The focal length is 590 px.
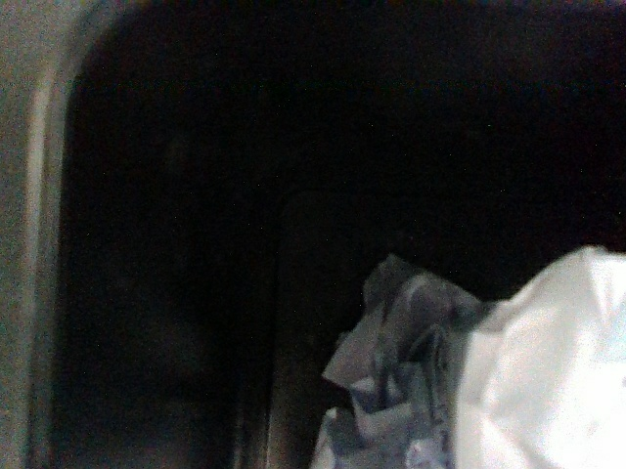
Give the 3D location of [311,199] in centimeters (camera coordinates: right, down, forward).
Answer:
(-0.1, -1.0, 16.1)

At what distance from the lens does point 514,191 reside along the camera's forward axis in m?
0.158

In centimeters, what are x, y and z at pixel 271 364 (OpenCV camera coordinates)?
(-1.2, 3.5, 16.1)

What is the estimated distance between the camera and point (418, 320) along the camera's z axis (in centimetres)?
11.7

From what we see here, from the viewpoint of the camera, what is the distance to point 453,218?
0.525ft

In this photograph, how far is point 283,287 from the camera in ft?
0.529

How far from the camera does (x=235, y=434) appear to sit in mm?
159

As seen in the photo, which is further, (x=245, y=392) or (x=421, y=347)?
(x=245, y=392)

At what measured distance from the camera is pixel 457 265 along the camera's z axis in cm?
16.0

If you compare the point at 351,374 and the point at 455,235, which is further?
the point at 455,235

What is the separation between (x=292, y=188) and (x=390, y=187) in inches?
1.03

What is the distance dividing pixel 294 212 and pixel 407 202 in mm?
30

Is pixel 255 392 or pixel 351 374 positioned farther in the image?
pixel 255 392

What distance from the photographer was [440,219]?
16.0cm

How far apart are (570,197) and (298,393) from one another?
0.090m

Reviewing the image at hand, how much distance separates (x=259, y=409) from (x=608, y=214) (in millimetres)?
107

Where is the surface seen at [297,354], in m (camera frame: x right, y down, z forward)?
(-0.004, 0.032, 0.162)

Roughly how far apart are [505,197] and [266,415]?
8.7 cm

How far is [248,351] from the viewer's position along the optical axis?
0.524 feet

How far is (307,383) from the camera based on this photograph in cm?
16.2
